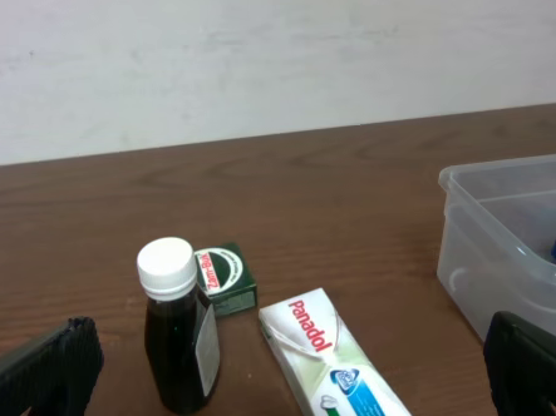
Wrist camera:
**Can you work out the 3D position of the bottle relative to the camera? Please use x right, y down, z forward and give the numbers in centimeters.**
(-5.5, 8.0, 21.9)

